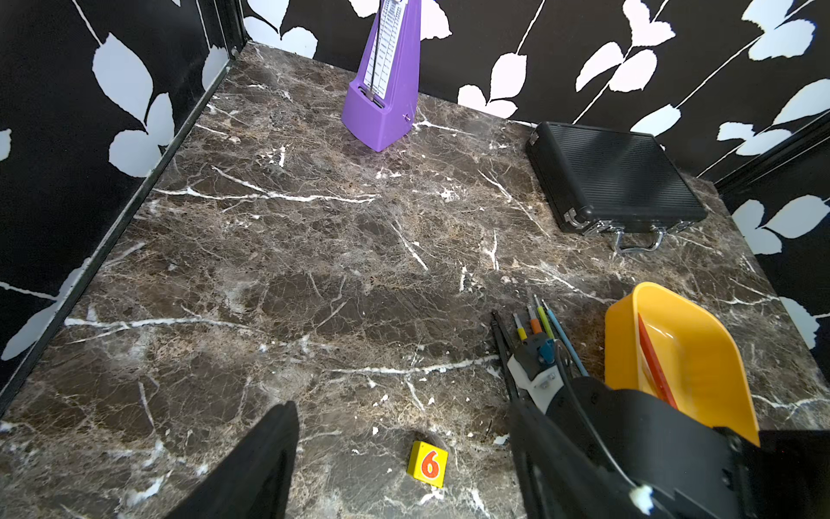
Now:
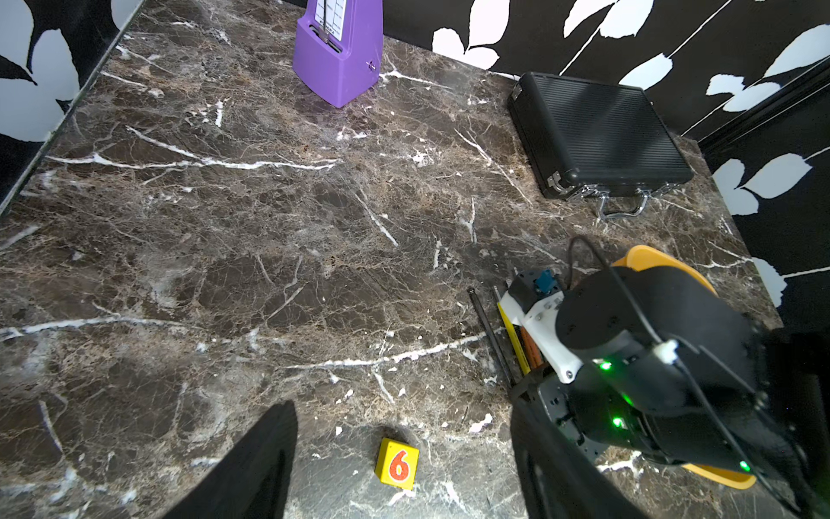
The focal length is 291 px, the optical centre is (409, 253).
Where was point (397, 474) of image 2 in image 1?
[429, 471]
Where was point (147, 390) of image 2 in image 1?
[219, 381]
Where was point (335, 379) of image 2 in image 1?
[372, 384]
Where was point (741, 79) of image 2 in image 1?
[750, 127]
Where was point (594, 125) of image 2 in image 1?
[606, 167]
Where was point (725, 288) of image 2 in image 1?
[750, 325]
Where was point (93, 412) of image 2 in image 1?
[178, 395]
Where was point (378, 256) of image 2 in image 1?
[410, 278]
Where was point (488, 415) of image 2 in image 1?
hidden
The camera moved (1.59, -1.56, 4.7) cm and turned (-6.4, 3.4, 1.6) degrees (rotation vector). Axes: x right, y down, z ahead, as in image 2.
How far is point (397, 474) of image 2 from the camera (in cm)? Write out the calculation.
Same point in image 1: (429, 471)
Lens distortion: small, but non-square pixels can throw off triangulation
Depth ≈ 24.9 cm
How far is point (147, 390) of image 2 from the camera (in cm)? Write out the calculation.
Same point in image 1: (219, 381)
Lens distortion: small
Without the rotation = (219, 381) rotated by (6.4, -3.4, -1.6) degrees = (206, 354)
Shift in x = 206 − 147 = 59 px
Pixels from centre = 206 − 409 = -203 px
Depth = (focal length × move right − pixels from centre × move ahead) / shift = (291 × 1.59 − (-203) × 4.7) / 59 = (462.69 − (-954.1)) / 59 = 1416.79 / 59 = 24.0 cm
